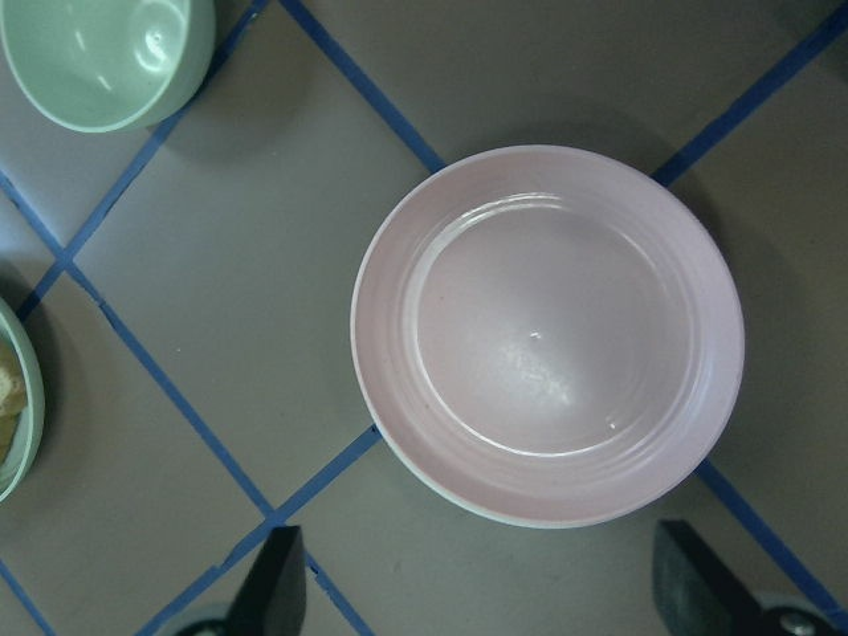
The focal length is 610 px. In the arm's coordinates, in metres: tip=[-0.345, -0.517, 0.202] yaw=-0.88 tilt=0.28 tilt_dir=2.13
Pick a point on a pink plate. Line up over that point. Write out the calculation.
Pink plate: pixel (549, 338)
Where the gripper would land: (548, 395)
Gap right in the image ≈ 0.001 m
Gap up in the image ≈ 0.032 m
Image right, in the arm's axes = (cos(yaw), sin(yaw)) = (cos(-0.88), sin(-0.88)) = (0.637, -0.771)
Image up, in the arm's axes = (-sin(yaw), cos(yaw)) = (0.771, 0.637)
Move = gap right · image right + gap up · image up = 0.001 · (0.637, -0.771) + 0.032 · (0.771, 0.637) = (0.025, 0.020) m
Goal = tip + move = (-0.345, -0.517) + (0.025, 0.020) = (-0.320, -0.497) m
Length of the move = √(0.025² + 0.020²) = 0.032 m
Lined up to begin with (within 0.02 m)? 0.032 ≥ 0.02, so no
